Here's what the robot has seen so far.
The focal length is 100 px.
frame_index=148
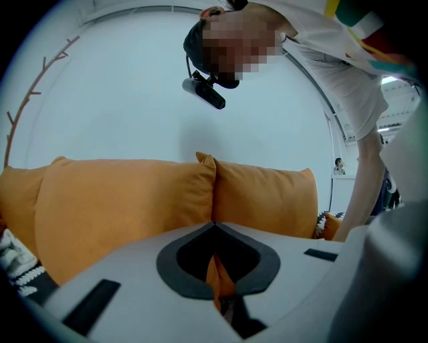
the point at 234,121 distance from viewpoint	420 mm
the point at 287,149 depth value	523 mm
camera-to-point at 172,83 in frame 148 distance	332 mm
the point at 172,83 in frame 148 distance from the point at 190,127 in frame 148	235 mm
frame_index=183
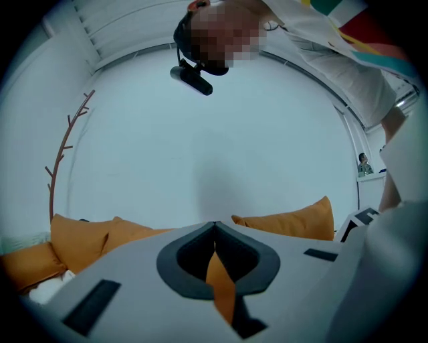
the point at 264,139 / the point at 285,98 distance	574 mm
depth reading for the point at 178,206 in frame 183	425 mm
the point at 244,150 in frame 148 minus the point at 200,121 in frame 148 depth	58 mm
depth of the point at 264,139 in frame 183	543 mm
